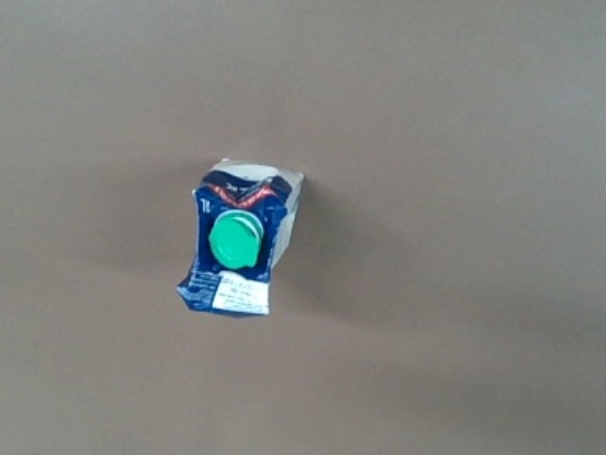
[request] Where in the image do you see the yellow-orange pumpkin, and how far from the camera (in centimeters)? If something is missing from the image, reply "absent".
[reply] absent
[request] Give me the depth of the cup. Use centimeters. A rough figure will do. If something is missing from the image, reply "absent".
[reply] absent
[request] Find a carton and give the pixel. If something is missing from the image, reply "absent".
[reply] [232, 241]
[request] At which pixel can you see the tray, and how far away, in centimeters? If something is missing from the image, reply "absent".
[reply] absent
